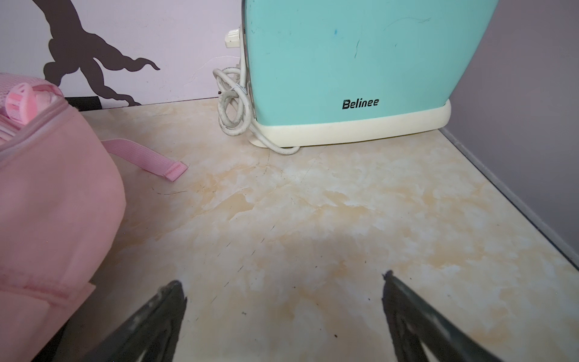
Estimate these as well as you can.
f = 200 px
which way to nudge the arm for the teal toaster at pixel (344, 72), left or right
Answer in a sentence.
In this image, the teal toaster at pixel (344, 72) sits on the gripper's right.

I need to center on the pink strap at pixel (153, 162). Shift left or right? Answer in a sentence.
Compared with the jaws, the pink strap at pixel (153, 162) is off to the left.

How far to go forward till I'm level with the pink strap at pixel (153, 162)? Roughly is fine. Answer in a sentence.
Counting only the direction the gripper points, the pink strap at pixel (153, 162) is ahead of the jaw tips by 0.19 m.

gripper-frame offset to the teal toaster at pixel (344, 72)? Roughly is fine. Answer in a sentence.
The fingertips will meet the teal toaster at pixel (344, 72) after a gripper-frame move of 0.06 m right, 0.08 m up and 0.18 m forward.

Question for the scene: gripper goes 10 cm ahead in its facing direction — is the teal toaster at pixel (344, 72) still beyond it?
Yes.

